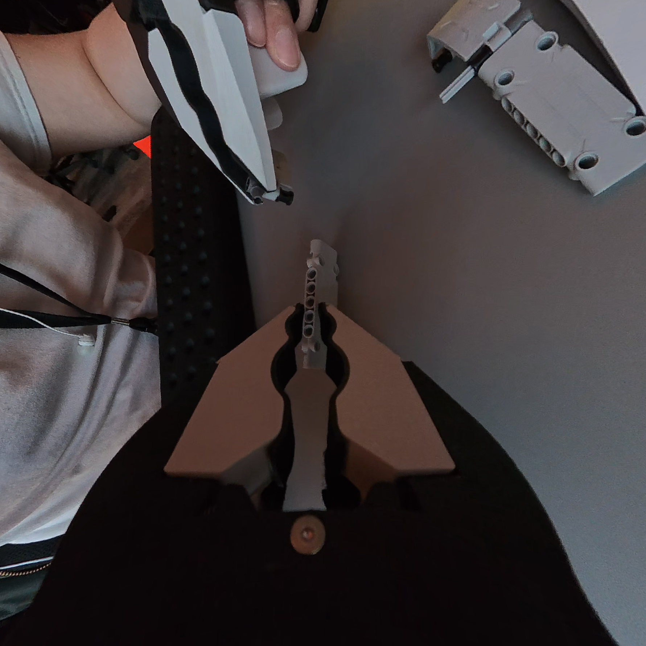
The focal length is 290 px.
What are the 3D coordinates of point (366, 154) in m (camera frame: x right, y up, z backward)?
(0.027, 0.104, -0.185)

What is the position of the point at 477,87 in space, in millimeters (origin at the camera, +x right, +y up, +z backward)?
(78, 119, -155)

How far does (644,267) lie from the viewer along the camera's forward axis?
11.1cm

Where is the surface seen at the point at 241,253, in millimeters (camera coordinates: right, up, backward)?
(-65, 54, -229)

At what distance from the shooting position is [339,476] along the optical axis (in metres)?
0.16

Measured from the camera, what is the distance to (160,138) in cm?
29.8

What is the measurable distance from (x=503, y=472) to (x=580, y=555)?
0.09 m

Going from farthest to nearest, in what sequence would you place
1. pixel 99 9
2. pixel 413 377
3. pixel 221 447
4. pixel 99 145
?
pixel 99 9 > pixel 99 145 > pixel 413 377 > pixel 221 447

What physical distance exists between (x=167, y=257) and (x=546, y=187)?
0.868 feet

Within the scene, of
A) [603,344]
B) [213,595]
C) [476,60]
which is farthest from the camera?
[476,60]

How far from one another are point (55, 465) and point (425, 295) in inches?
12.71

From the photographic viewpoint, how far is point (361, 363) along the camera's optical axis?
95mm

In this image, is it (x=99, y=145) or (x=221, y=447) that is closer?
(x=221, y=447)

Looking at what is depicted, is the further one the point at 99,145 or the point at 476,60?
the point at 99,145

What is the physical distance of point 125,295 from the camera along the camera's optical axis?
11.86 inches

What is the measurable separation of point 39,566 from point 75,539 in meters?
0.54

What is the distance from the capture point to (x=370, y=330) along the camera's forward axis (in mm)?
164

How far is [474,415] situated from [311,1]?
0.24 meters

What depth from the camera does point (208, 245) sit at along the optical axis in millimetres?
225

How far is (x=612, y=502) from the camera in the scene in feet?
0.34

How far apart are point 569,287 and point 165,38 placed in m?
0.21

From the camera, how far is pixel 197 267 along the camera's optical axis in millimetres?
227

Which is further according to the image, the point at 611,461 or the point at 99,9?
the point at 99,9
